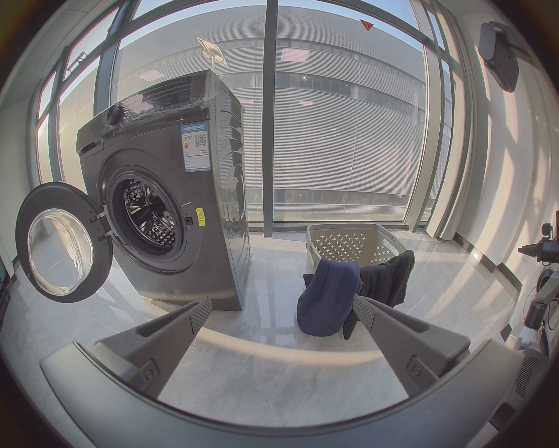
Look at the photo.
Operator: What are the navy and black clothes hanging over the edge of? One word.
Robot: Basket
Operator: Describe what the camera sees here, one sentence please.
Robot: A two-jawed gripper faces a dark front-loading washing machine with its door open, beside a basket with navy and black clothes draped over it, in front of large windows.
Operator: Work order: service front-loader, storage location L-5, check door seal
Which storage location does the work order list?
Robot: The work order lists storage location L-5.
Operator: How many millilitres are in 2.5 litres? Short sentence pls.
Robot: There are 2500 millilitres in 2.5 litres.
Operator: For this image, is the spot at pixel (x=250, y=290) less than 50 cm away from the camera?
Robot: No
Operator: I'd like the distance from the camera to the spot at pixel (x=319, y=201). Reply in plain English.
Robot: That's 123.7 cm.
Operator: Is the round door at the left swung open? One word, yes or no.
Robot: Yes
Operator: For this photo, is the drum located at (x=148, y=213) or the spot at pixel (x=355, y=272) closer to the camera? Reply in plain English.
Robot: The spot at pixel (x=355, y=272) is nearer the lens.
